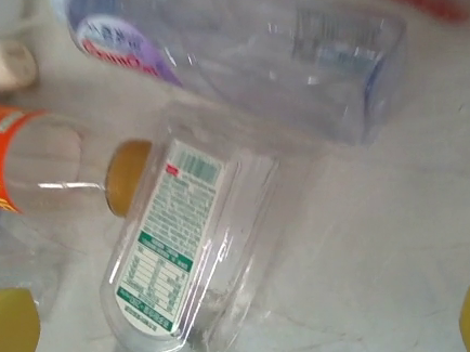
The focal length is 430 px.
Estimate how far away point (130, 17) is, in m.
0.192
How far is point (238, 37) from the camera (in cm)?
17.7
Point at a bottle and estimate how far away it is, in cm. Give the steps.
Location: (5, 157)
Edge pixels: (11, 210), (34, 111)
Apparent size = √((34 − 11)² + (210 − 111)²) = 102 px
Actual size ≈ 5.3 cm
Depth = focal length × actual size / apparent size = 430 × 5.3 / 102 = 22.3 cm
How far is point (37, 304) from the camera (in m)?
0.270
